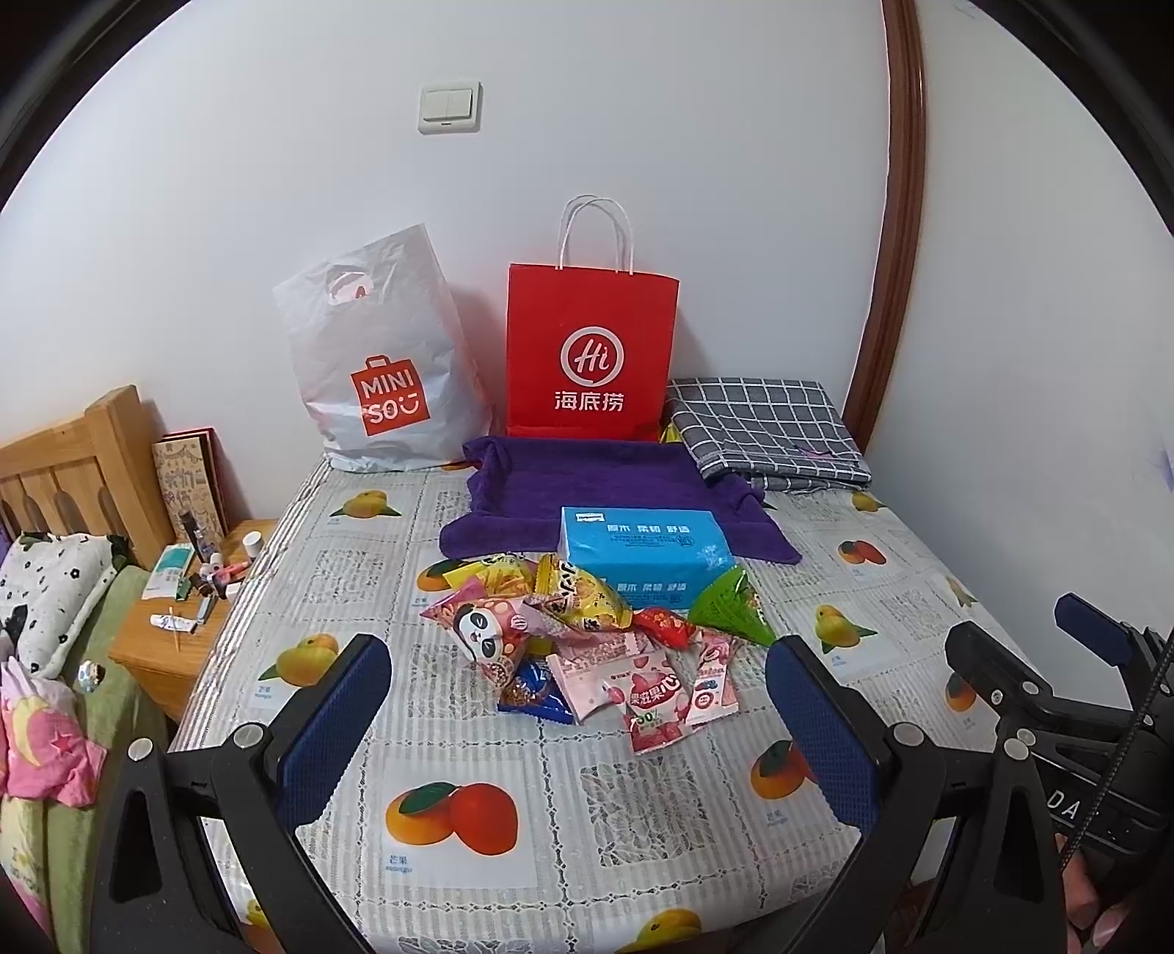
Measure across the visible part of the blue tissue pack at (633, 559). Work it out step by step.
Real span ≈ 15.5 cm
Edge pixels: (562, 557), (734, 562)
Apparent span = √((734 − 562)² + (562 − 557)²) = 172 px
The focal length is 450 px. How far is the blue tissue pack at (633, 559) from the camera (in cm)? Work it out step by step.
Depth = focal length × real span ÷ apparent span = 450 × 15.5 ÷ 172 = 40.6 cm
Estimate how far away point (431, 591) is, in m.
0.406
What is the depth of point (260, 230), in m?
0.466
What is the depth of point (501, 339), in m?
0.652
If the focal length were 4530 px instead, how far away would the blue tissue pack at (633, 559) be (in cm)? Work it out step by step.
Depth = focal length × real span ÷ apparent span = 4530 × 15.5 ÷ 172 = 408.2 cm
